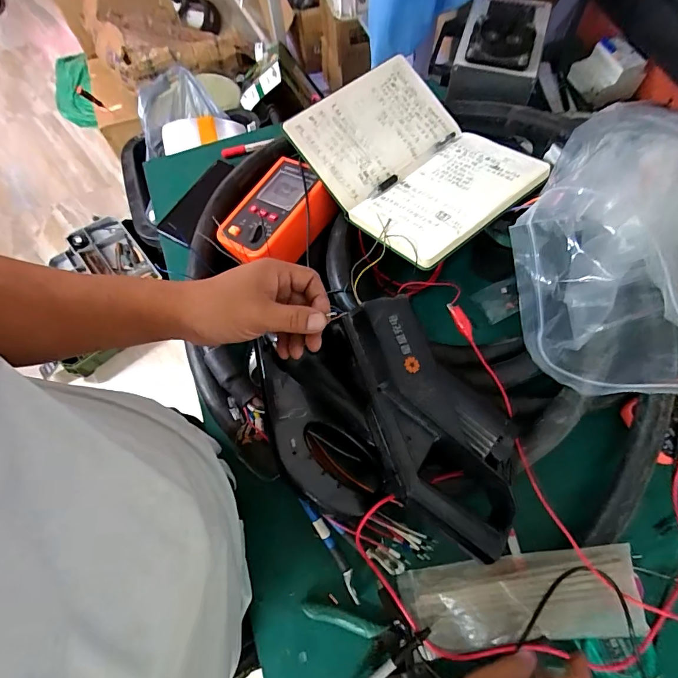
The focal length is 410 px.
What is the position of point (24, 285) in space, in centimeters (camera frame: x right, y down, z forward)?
(-23.6, -4.0, 30.8)

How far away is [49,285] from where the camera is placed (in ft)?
1.029

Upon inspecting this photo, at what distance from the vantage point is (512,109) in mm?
578

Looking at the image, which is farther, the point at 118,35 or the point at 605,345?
the point at 118,35

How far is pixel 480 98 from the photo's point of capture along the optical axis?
615 mm

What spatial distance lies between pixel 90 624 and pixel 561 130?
738 mm

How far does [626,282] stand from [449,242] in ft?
0.588

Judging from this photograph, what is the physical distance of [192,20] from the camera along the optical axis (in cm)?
216.0

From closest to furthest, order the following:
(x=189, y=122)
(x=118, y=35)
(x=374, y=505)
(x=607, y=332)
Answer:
(x=374, y=505), (x=607, y=332), (x=189, y=122), (x=118, y=35)

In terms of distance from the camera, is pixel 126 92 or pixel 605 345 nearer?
pixel 605 345

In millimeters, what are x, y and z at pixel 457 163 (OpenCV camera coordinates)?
(155, -229, 536)

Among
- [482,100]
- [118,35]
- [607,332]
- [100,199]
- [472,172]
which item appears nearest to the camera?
[607,332]

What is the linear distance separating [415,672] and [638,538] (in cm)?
27.2

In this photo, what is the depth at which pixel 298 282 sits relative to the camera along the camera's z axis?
359 millimetres

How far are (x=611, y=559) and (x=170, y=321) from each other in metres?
0.461

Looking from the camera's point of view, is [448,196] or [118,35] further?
[118,35]

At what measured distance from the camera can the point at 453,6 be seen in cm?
70.6

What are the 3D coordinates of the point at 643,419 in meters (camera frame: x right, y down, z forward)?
(0.330, 0.088, 0.445)

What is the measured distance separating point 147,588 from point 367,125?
556 mm

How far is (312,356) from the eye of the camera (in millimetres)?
451

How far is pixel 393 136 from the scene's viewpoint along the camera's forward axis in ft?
1.823

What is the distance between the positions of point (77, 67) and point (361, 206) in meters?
2.167

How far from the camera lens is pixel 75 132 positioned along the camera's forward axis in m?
1.874
